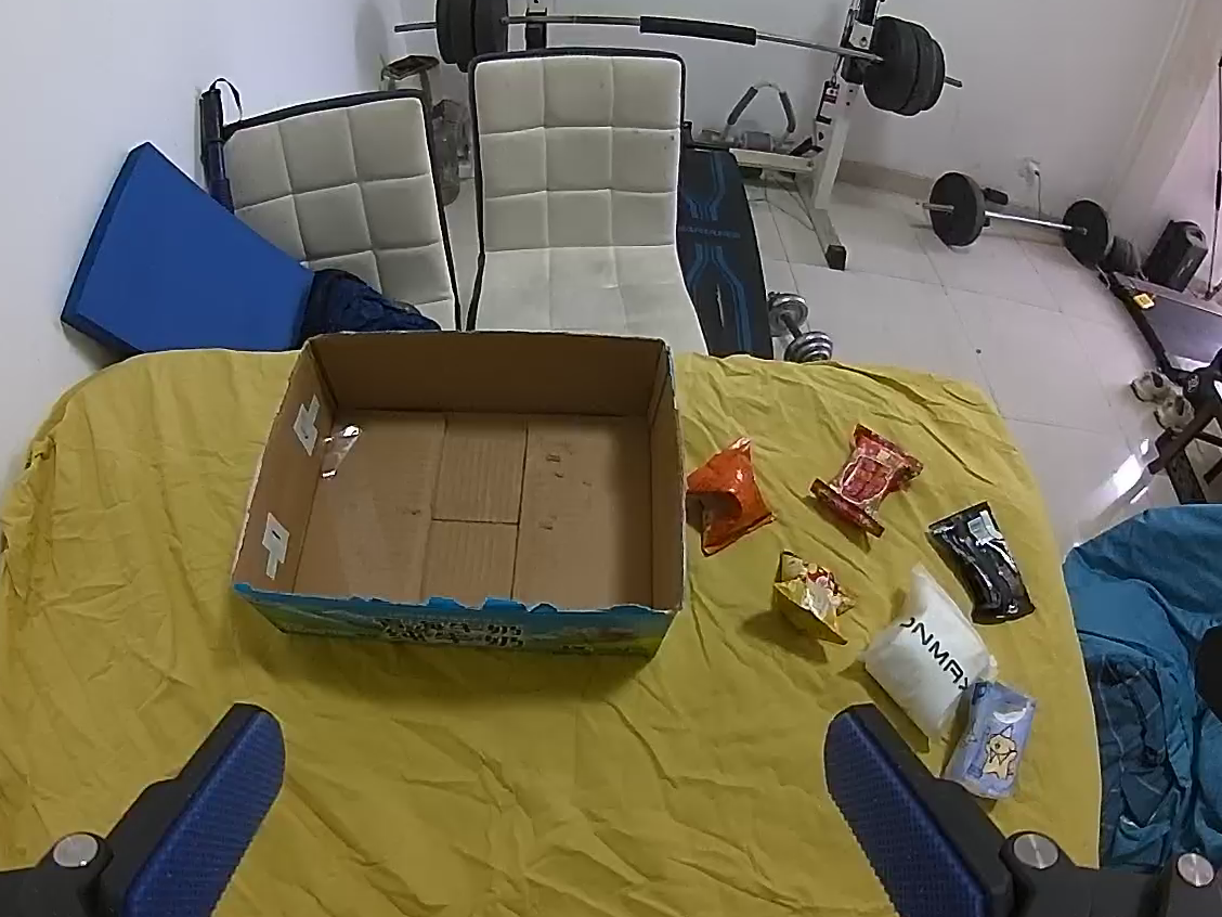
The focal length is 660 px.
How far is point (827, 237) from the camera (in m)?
1.962
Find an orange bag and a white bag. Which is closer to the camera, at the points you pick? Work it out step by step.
Orange bag: pixel (724, 494), depth ≈ 58.6 cm
White bag: pixel (928, 666), depth ≈ 48.9 cm
Compare the depths: 48.9 < 58.6
Closer: white bag
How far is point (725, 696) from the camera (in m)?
0.528
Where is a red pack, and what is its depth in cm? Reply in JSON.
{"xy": [866, 475], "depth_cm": 62.0}
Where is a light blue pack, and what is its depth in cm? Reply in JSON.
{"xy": [991, 741], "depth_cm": 47.0}
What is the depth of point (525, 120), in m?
1.073
